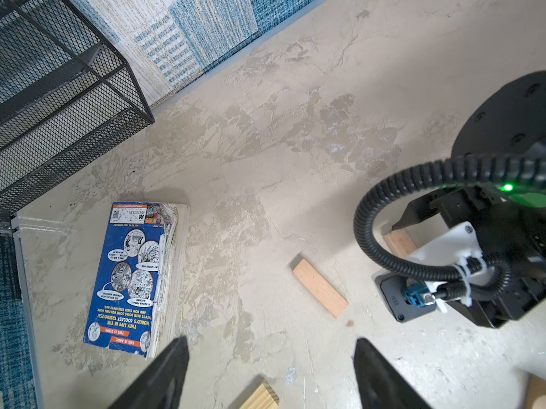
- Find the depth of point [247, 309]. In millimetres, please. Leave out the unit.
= 324
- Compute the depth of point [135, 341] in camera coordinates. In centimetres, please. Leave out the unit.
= 31.3
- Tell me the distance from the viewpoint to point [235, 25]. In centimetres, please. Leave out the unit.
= 41.1
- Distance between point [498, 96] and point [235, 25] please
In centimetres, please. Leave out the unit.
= 42.2
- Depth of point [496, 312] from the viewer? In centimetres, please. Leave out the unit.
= 19.7
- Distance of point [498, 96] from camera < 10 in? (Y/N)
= Y
